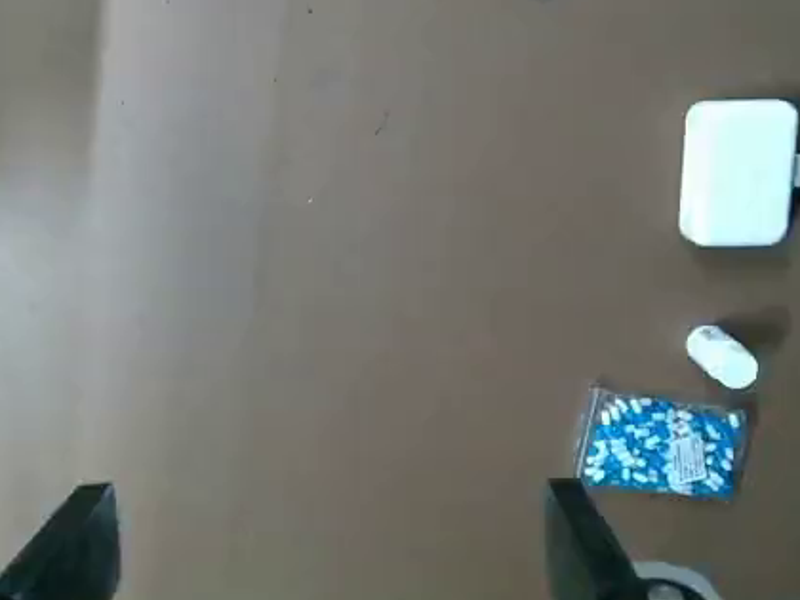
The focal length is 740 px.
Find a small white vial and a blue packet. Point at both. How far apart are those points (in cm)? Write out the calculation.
Small white vial: at (715, 351), depth ≈ 56.6 cm
Blue packet: at (648, 444), depth ≈ 61.0 cm
Gap in the image plane ≈ 9.2 cm
Depth gap = 61.0 − 56.6 = 4.4 cm
Total distance = √(gap in the image plane² + depth gap²) = √(9.2² + 4.4²) = 10.2 cm
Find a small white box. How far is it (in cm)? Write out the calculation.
Position in the image: (741, 170)
Edges: (740, 100), (740, 246)
Apparent span = 246 − 100 = 146 px
Actual span ≈ 10.8 cm
Depth = focal length × actual span / apparent span = 740 × 10.8 / 146 = 54.7 cm
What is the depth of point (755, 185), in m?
0.536
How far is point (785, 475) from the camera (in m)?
0.628
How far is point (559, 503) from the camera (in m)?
0.131
